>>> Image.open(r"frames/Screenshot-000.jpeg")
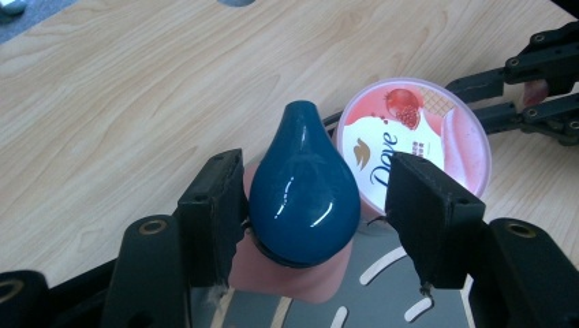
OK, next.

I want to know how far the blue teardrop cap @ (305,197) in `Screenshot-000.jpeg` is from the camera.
0.089 metres.
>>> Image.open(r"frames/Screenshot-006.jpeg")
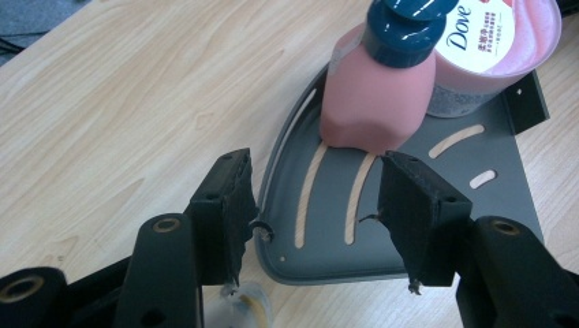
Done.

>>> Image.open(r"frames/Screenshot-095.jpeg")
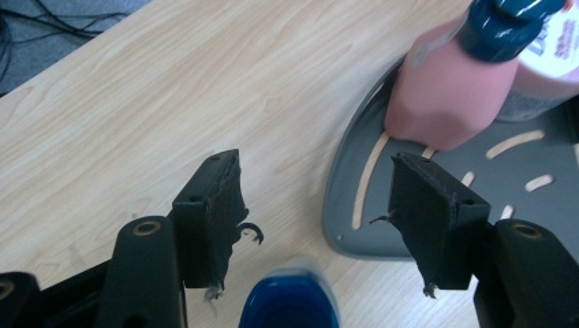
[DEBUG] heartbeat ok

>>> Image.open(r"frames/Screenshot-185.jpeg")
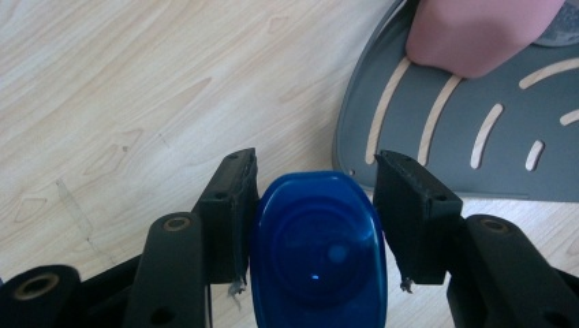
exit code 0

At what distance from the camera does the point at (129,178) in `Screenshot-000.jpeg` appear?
0.233 metres.
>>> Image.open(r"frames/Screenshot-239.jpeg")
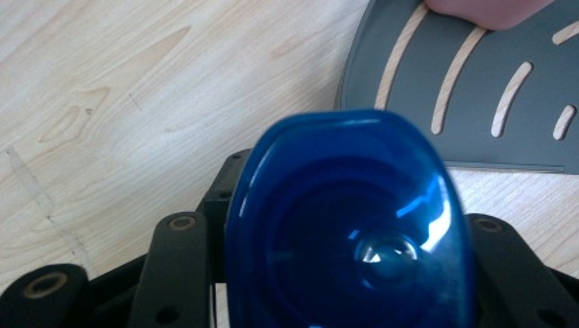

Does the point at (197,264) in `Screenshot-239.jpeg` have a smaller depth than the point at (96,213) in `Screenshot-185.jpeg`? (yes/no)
Yes.
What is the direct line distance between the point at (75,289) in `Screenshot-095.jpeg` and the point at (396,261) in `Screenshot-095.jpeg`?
0.231 metres.
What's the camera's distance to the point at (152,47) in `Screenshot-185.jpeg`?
0.259 metres.
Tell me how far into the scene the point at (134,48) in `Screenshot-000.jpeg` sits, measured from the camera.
0.270 metres.
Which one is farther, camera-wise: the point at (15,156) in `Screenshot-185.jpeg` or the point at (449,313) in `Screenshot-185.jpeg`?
The point at (15,156) in `Screenshot-185.jpeg`.
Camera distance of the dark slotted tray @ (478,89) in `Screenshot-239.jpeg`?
0.201 metres.
